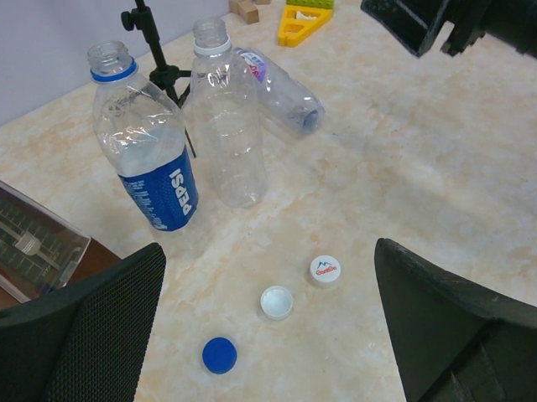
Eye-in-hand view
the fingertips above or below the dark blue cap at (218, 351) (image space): Above
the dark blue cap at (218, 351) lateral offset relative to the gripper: 47 mm left
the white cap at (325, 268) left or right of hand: Right
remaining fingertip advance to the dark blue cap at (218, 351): 26 mm
